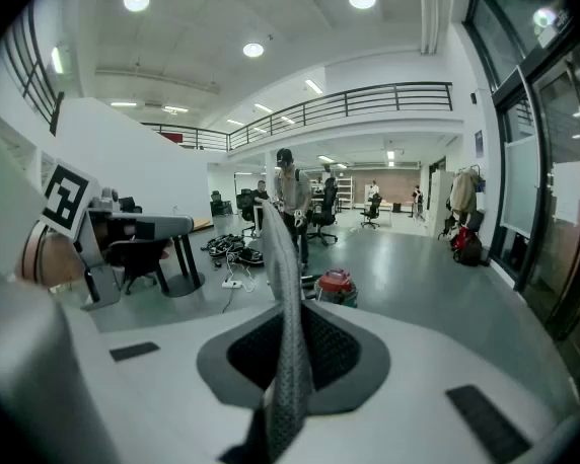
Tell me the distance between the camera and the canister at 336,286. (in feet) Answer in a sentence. It's about 3.2ft away.
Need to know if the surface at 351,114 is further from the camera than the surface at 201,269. yes
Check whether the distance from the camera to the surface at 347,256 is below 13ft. yes
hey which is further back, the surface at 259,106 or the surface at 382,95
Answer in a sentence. The surface at 259,106, it's more distant.
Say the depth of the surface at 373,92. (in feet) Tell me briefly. Depth: 8.8ft.
